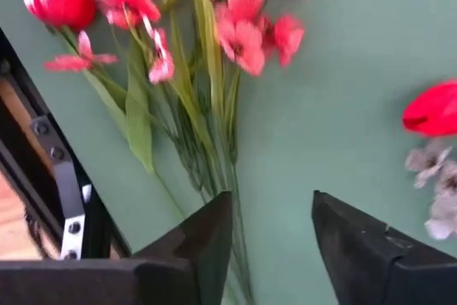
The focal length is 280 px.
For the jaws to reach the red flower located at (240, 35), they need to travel 1.5 centimeters to the left, 6.6 centimeters up and 6.9 centimeters forward.
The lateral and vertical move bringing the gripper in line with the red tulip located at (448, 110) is 9.9 centimeters to the right and 2.7 centimeters up.
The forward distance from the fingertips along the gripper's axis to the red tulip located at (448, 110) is 5.3 centimeters.
